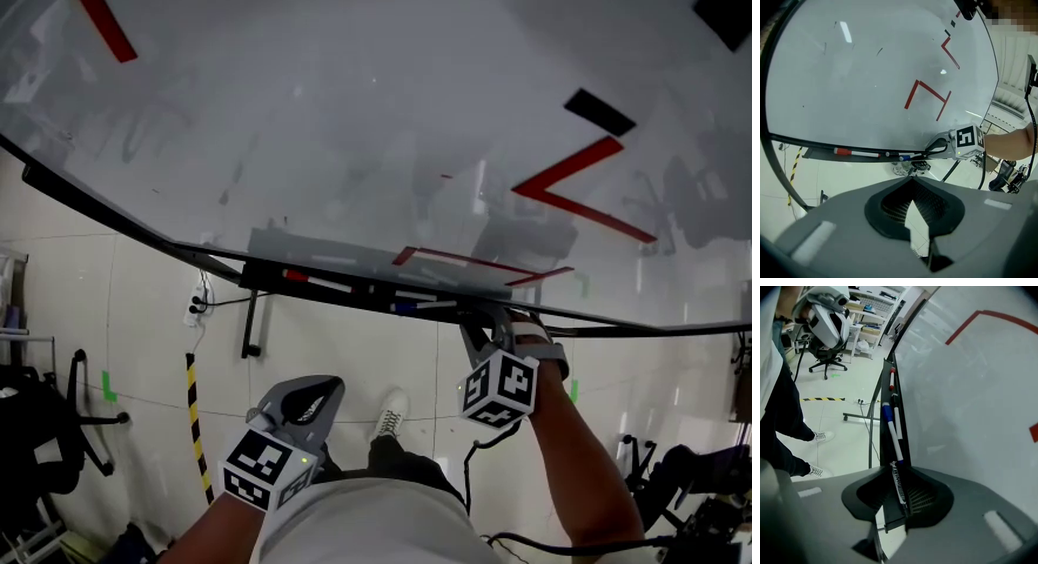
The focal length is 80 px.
**i need the depth for the red-capped marker at (855, 153)
Measure in cm.**
19.7

**Tell me the distance between the camera and the surface at (871, 141). Measure in cm.**
22.1

**Guess how far the surface at (839, 127) is from the lens. Measure in cm.**
17.0

**Find the distance between the surface at (979, 140) and the camera. Measure in cm.**
14.6

**Is the surface at (847, 148) less than 8 centimeters out from the lens?**
No.

**What is the direct line distance between the surface at (839, 127) and the red-capped marker at (855, 153) (cm)?**
7.4

**Could you estimate how far the surface at (855, 174) is from the camera (cm)?**
91.8

**Please give distance of the surface at (855, 174) from the surface at (891, 84). Measure in cm.**
106.2

